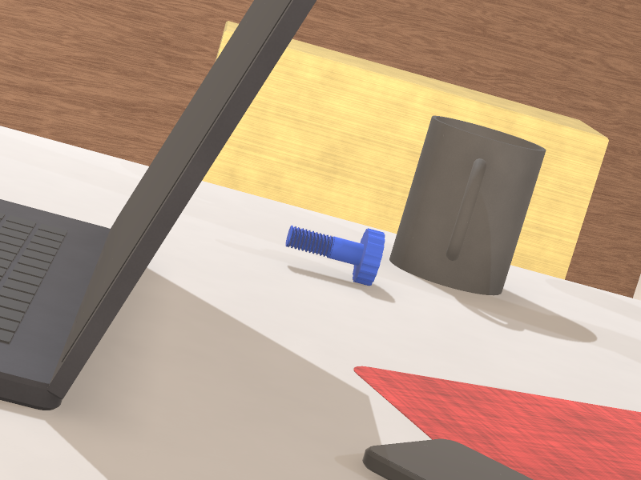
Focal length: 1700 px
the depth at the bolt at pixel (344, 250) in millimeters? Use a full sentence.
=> The bolt at pixel (344, 250) sits 1160 mm from the camera.
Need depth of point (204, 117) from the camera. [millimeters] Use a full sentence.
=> The depth of point (204, 117) is 784 mm.
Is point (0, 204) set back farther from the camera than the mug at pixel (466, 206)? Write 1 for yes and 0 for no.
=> 0
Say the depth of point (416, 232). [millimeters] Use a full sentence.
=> The depth of point (416, 232) is 1259 mm.
